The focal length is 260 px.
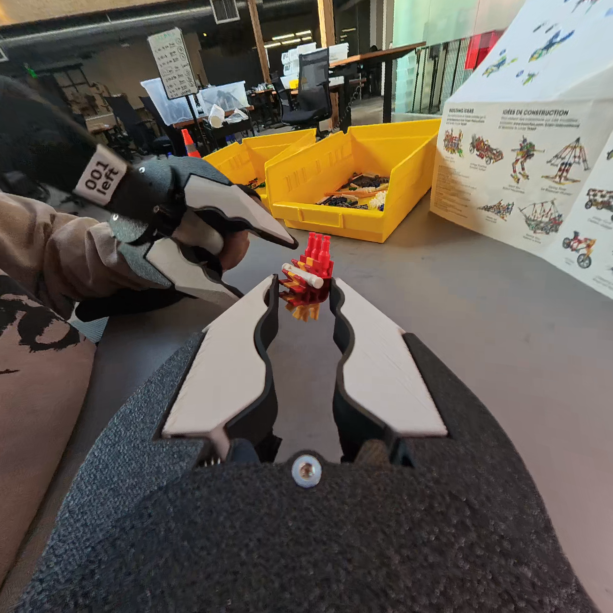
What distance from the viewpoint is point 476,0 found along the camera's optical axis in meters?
3.37

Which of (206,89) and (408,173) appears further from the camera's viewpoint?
(206,89)

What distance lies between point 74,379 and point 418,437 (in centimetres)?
32.2

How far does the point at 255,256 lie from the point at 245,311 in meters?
0.33

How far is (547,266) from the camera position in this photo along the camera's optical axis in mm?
287

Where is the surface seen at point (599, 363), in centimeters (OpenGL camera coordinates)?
(22.6, -4.4, -19.9)

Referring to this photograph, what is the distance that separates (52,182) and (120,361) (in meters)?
0.19

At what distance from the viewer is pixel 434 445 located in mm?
60

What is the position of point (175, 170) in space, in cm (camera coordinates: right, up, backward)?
(-10.3, 10.6, -20.1)

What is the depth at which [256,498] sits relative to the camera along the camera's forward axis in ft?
0.16

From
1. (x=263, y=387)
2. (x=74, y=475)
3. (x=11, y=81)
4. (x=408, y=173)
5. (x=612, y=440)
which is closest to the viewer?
(x=263, y=387)

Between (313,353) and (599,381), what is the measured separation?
0.22 m

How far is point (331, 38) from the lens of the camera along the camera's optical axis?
4.21 m

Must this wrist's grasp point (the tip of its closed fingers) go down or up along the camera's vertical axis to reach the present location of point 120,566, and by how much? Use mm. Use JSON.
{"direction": "down", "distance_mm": 55}

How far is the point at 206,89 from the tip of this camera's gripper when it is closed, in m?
2.97

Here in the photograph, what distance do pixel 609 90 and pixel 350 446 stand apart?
13.75 inches

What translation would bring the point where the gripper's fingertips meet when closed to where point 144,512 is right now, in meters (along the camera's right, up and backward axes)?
(-0.029, -0.051, 0.107)

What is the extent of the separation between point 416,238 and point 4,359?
0.46 meters

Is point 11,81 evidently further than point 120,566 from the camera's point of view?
Yes

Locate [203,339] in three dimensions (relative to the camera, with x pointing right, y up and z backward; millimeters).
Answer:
(-36, -12, -91)

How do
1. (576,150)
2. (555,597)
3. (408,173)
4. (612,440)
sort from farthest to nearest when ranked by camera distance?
(408,173)
(576,150)
(612,440)
(555,597)

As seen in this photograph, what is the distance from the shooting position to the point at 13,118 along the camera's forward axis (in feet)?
0.45

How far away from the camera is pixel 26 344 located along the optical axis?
231 mm

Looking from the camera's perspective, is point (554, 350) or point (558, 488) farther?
point (554, 350)

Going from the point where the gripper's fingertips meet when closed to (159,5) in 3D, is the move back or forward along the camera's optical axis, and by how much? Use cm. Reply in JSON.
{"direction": "forward", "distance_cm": 457.2}

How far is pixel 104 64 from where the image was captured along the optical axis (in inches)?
196.53

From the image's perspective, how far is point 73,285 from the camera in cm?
34.9
